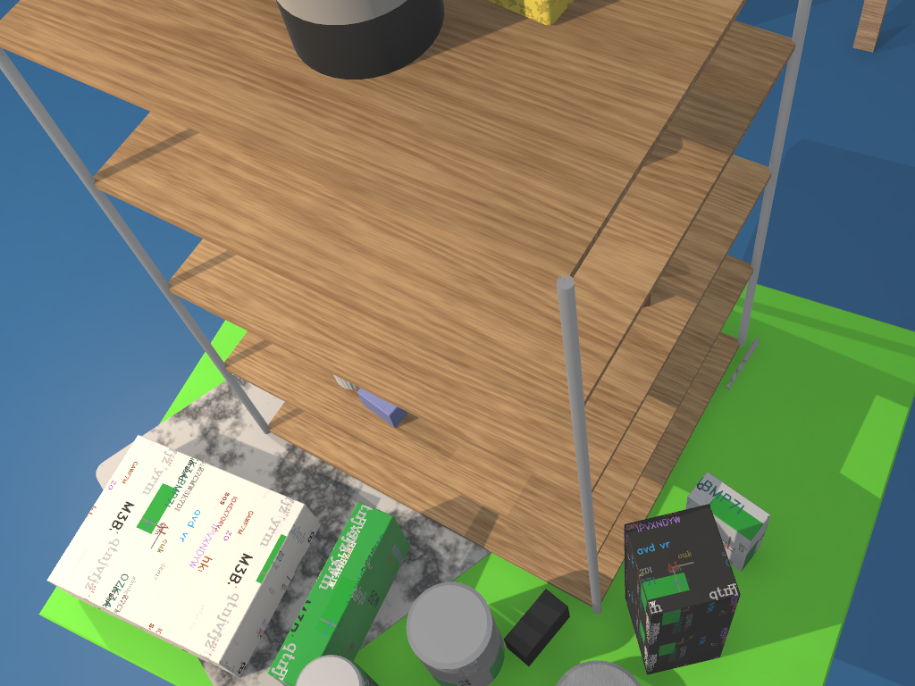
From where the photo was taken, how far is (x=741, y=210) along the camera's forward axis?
839mm

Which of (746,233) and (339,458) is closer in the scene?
(339,458)

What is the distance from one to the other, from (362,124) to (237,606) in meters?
0.573

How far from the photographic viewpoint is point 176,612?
0.986m

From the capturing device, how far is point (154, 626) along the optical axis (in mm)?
982

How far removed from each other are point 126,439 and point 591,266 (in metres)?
1.610

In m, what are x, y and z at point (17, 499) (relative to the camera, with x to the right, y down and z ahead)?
(-0.849, 0.302, 2.048)

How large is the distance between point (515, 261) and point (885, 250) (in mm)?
1740

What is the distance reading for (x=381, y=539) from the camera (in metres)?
0.963

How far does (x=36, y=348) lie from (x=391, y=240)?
1735 millimetres

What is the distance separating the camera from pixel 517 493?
90.2 cm

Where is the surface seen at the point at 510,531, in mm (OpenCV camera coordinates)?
(52, 183, 1035)

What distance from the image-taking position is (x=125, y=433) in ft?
6.843

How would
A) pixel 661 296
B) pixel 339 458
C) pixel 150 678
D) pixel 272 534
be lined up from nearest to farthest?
pixel 661 296, pixel 272 534, pixel 339 458, pixel 150 678

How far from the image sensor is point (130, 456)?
1.072 m

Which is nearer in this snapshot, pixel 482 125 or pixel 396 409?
pixel 482 125

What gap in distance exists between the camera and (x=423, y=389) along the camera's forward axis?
802 millimetres
